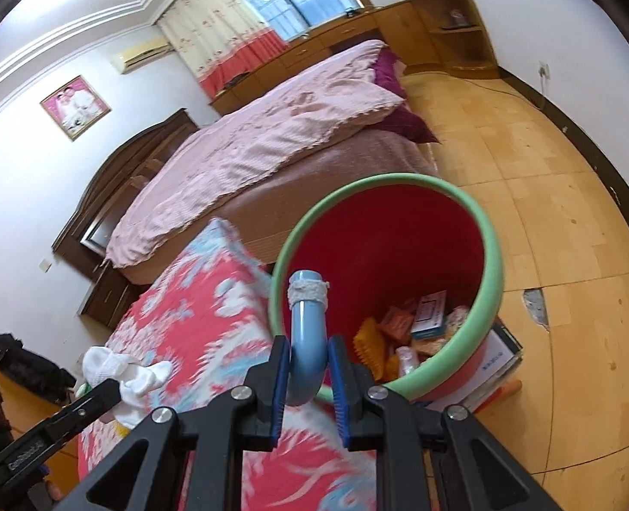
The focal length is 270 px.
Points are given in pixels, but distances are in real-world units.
distance from point <281, 396> to point <376, 394> is roughly 32 mm
From where the picture was taken, point <168, 331> is about 308 mm away.
Point <347, 253> is more remote from the camera than point <390, 418> by 292 mm.
In the real scene, point <363, 292> and point <515, 229> are separated by 682 mm, point to point.
Point <363, 292> lies at roughly 394 mm from the camera.
